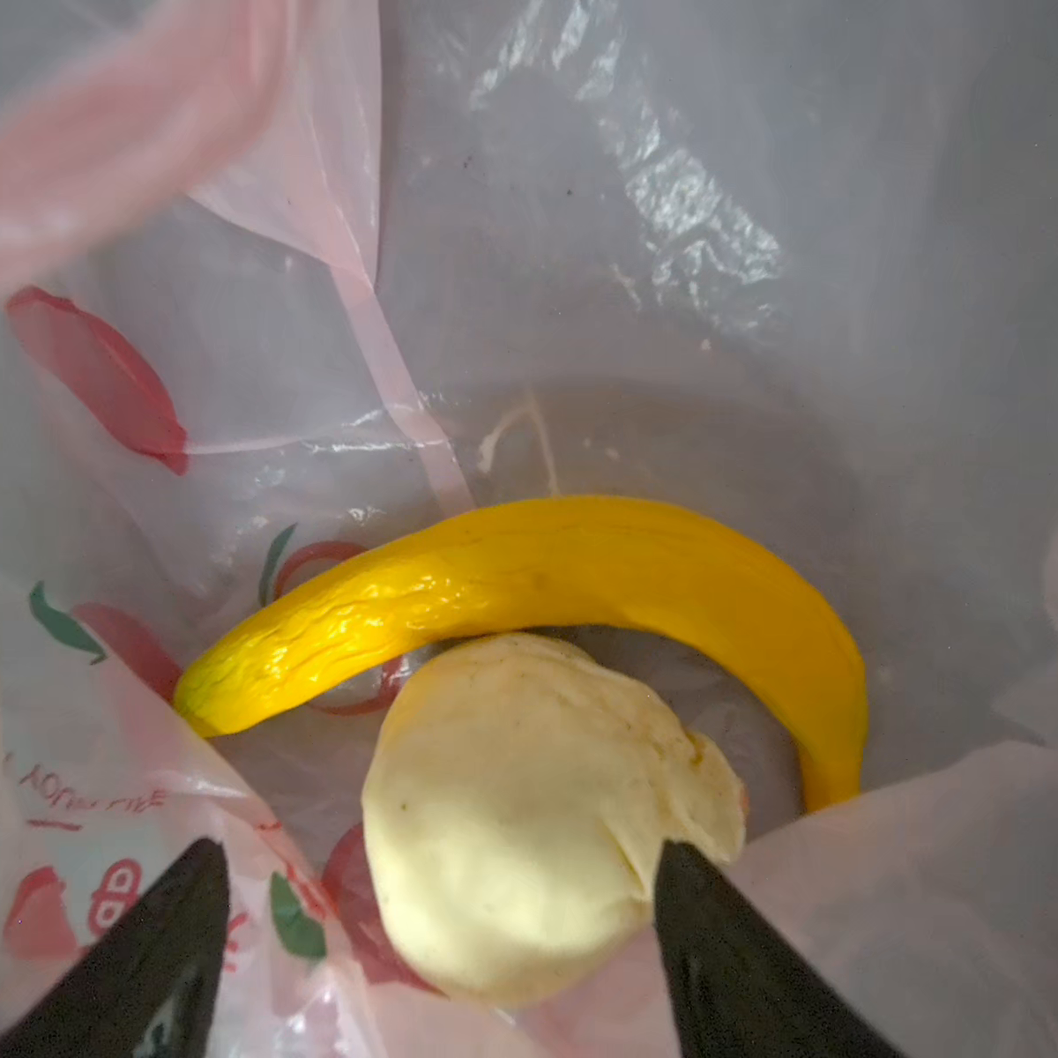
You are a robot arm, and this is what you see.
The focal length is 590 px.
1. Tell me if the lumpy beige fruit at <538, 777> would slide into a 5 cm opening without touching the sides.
no
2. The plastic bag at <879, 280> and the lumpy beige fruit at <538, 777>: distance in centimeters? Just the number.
13.8
